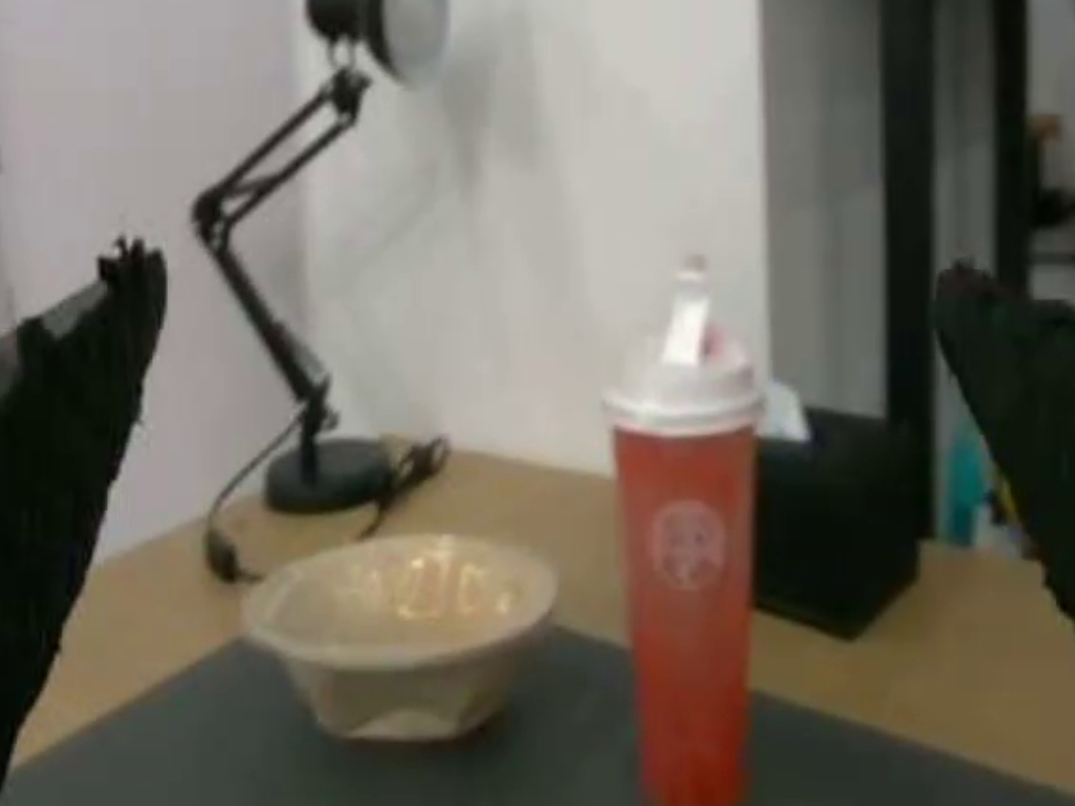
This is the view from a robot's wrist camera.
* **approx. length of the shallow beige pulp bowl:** 179 millimeters
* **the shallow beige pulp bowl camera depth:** 653 millimeters
